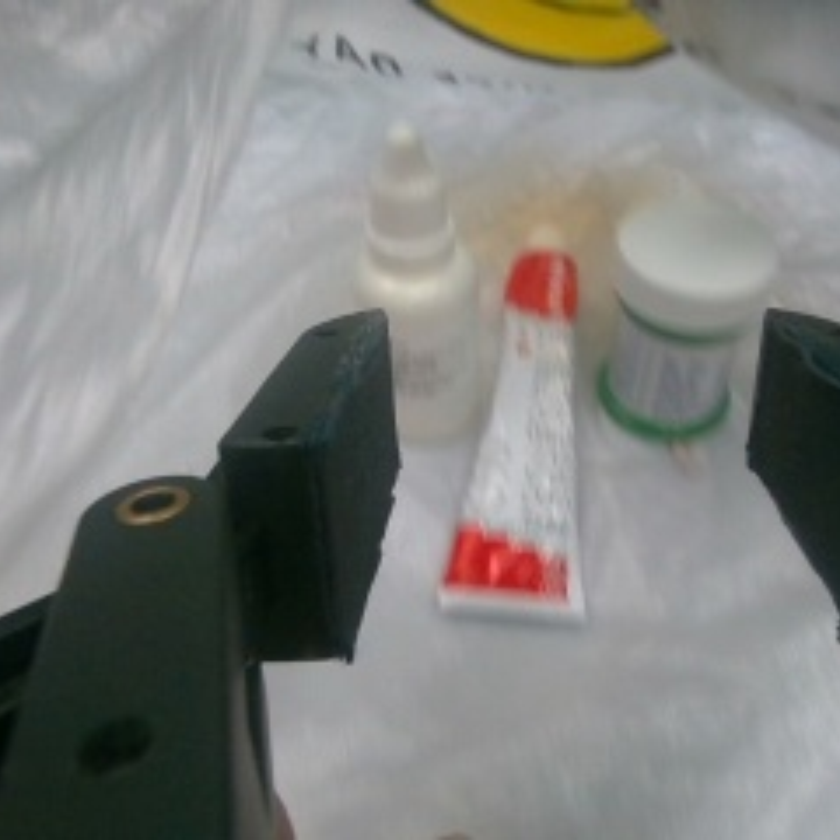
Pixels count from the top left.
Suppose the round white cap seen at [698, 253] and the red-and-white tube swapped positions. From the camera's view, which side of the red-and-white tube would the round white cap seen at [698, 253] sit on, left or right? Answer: left
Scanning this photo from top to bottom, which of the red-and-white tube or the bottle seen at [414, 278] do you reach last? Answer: the red-and-white tube
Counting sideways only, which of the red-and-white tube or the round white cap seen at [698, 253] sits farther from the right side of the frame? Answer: the red-and-white tube
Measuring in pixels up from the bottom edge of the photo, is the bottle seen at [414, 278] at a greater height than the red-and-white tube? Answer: yes
